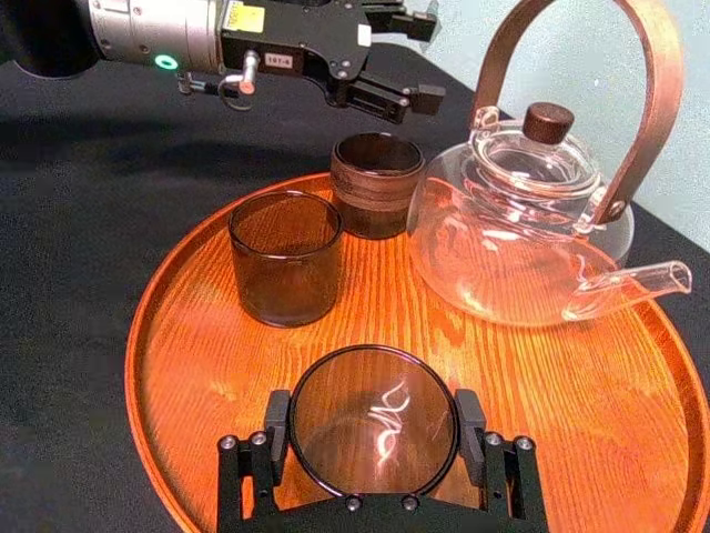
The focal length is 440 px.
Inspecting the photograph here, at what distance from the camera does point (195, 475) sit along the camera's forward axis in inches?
7.97

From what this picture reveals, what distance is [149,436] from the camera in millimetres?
212

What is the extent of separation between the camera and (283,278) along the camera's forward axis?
249 millimetres

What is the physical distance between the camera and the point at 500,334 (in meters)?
0.282

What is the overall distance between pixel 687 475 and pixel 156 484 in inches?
9.97

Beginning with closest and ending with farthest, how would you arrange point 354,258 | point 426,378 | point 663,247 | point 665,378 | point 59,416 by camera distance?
point 426,378, point 59,416, point 665,378, point 354,258, point 663,247

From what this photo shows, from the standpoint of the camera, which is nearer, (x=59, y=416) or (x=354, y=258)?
(x=59, y=416)

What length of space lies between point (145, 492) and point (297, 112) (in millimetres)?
442

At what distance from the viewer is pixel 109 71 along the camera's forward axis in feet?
1.926

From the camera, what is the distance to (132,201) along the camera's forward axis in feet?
1.207

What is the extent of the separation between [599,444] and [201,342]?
0.751ft

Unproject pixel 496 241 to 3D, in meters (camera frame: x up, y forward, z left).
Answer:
(0.019, 0.259, -0.082)

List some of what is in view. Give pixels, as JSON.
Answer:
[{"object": "glass", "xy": [373, 405]}]

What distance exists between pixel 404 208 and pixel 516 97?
340mm

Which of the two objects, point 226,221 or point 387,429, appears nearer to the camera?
point 387,429

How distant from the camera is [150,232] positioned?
33.9cm

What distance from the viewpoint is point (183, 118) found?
494 mm

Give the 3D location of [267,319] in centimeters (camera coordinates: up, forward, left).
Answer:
(-2.8, 27.1, 5.6)
